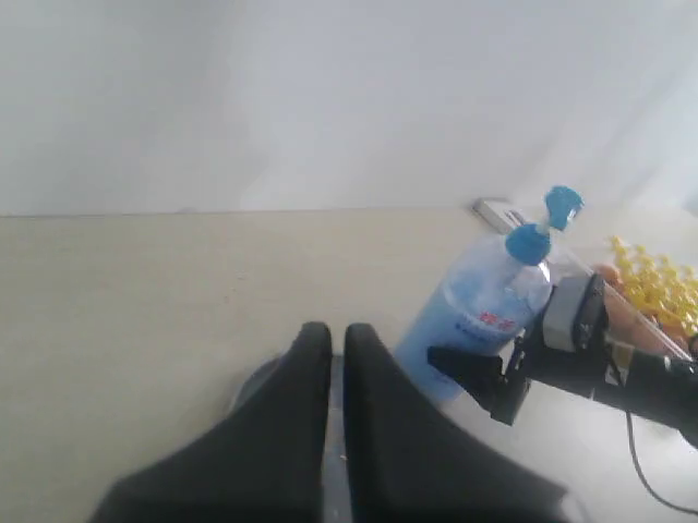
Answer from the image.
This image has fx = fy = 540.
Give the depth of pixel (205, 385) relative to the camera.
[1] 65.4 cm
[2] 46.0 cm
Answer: [2]
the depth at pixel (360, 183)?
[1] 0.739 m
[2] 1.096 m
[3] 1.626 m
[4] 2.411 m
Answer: [1]
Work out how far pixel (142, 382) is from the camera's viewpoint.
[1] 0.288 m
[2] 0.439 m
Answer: [2]
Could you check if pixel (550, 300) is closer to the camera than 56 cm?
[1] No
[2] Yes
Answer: [2]
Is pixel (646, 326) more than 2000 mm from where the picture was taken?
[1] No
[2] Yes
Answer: [1]
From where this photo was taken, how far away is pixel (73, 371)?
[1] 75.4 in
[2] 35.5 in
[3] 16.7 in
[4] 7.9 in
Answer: [3]
